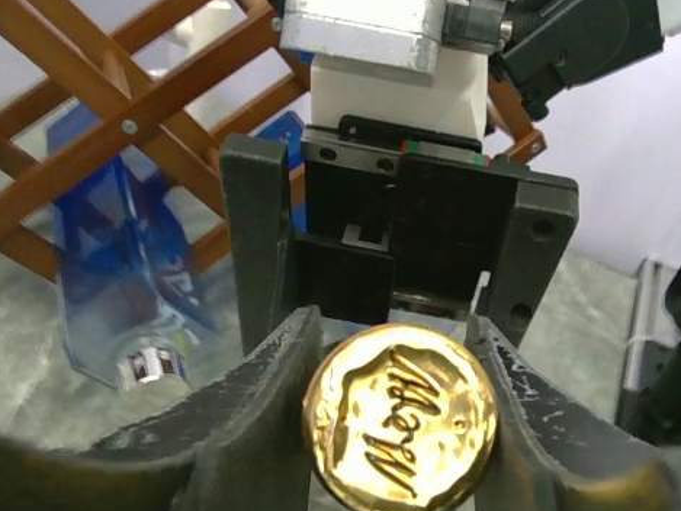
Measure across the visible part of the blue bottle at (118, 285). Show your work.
Physical size ≈ 8.1 cm
Edge pixels: (62, 303), (192, 263)
Size in the image = sqrt((192 - 62)^2 + (303 - 263)^2) = 136 px
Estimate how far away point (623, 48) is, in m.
0.28
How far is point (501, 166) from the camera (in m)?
0.21
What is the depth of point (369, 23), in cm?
16.1
